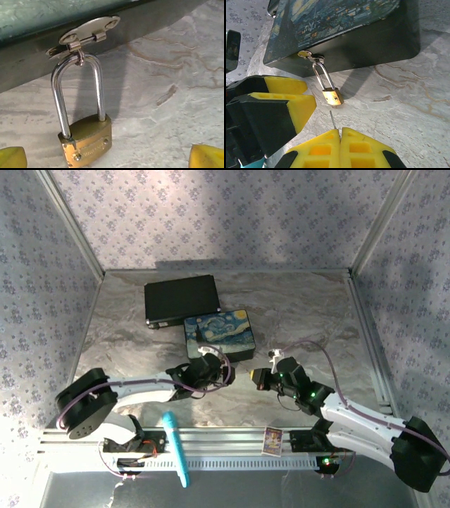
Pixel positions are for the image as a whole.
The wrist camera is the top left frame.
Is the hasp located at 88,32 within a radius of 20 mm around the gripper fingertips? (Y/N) N
